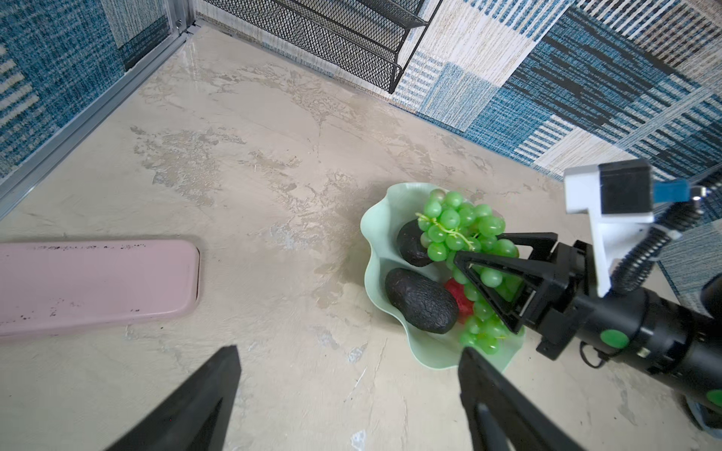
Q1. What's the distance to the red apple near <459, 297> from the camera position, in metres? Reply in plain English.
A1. The distance between the lens and the red apple near <459, 297> is 0.313 metres.

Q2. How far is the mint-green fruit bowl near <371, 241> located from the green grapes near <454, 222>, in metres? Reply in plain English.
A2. The distance separating the mint-green fruit bowl near <371, 241> and the green grapes near <454, 222> is roughly 0.092 metres.

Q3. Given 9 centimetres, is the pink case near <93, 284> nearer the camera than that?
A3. No

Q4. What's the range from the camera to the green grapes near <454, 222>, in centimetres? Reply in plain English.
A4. The distance between the lens and the green grapes near <454, 222> is 26.7 centimetres.

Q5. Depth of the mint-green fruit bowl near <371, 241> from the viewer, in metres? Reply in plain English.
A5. Looking through the camera, the mint-green fruit bowl near <371, 241> is about 0.295 metres away.

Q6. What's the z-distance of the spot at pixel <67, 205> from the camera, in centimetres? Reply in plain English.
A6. The z-distance from the camera to the spot at pixel <67, 205> is 25.8 centimetres.

